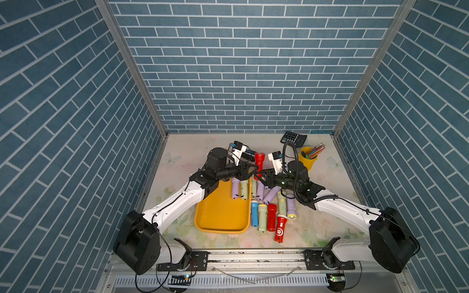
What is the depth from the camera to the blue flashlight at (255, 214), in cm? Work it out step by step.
Opposite edges: (255, 200), (255, 227)
Actual size ~ 12.1 cm
Apparent size = 227 - 200 = 27 px
Focal length ~ 180 px
Distance = focal length * actual size / apparent size = 180 * 12.1 / 27 = 80.7 cm
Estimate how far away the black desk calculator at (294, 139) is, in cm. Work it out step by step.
Opposite edges: (284, 135), (304, 143)
Actual size ~ 14.3 cm
Apparent size = sqrt((304 - 284)**2 + (143 - 135)**2) = 22 px
Distance = focal length * actual size / apparent size = 180 * 14.3 / 22 = 117.0 cm
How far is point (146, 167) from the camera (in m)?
1.064
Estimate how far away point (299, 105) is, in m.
1.110
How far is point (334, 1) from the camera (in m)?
0.724
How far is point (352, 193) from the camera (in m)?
0.972
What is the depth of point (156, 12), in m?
0.752
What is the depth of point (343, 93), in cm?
105.7
